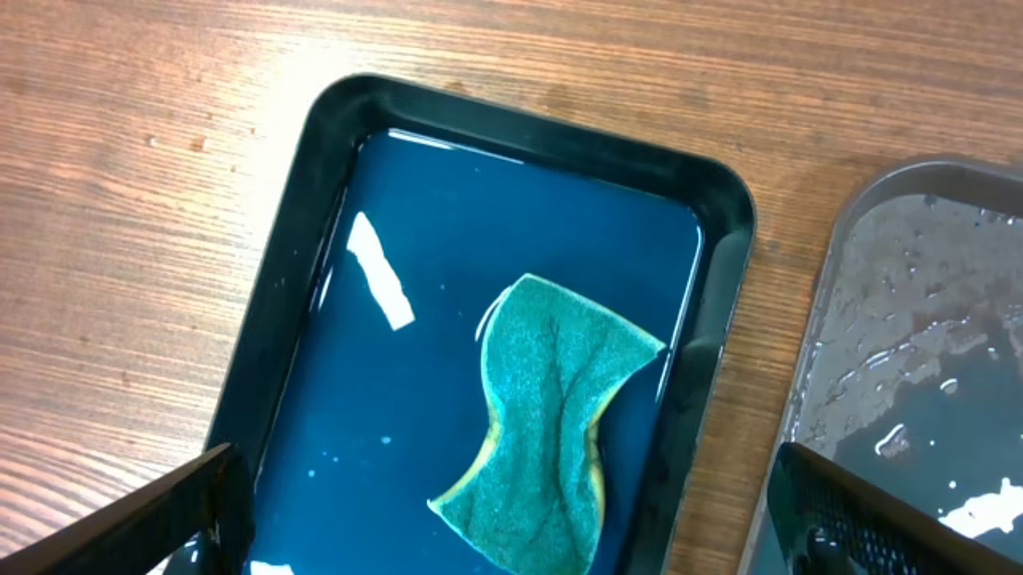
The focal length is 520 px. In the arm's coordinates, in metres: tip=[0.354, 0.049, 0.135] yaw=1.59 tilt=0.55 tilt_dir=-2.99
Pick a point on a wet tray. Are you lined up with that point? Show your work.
Wet tray: at (459, 200)
Where the gripper would land: (533, 398)
Error right in the image ≈ -0.036 m
Error up in the image ≈ 0.089 m
Image right, in the arm's axes = (cos(yaw), sin(yaw)) = (cos(1.59), sin(1.59)) = (-0.019, 1.000)
Image up, in the arm's axes = (-sin(yaw), cos(yaw)) = (-1.000, -0.019)
Move = error right × image right + error up × image up = -0.036 × (-0.019, 1.000) + 0.089 × (-1.000, -0.019) = (-0.088, -0.038) m
Goal = tip + move = (0.354, 0.049) + (-0.088, -0.038) = (0.266, 0.011) m
Distance to move = √((-0.088)² + (-0.038)²) = 0.096 m
Lined up (within 0.02 m)? 0.096 ≥ 0.02, so no
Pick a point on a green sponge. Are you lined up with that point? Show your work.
Green sponge: at (563, 348)
Where the gripper would land: (533, 398)
Error right in the image ≈ 0.012 m
Error up in the image ≈ 0.020 m
Image right, in the arm's axes = (cos(yaw), sin(yaw)) = (cos(1.59), sin(1.59)) = (-0.019, 1.000)
Image up, in the arm's axes = (-sin(yaw), cos(yaw)) = (-1.000, -0.019)
Move = error right × image right + error up × image up = 0.012 × (-0.019, 1.000) + 0.020 × (-1.000, -0.019) = (-0.020, 0.012) m
Goal = tip + move = (0.354, 0.049) + (-0.020, 0.012) = (0.334, 0.061) m
Distance to move = √((-0.020)² + 0.012²) = 0.023 m
Lined up (within 0.02 m)? 0.023 ≥ 0.02, so no
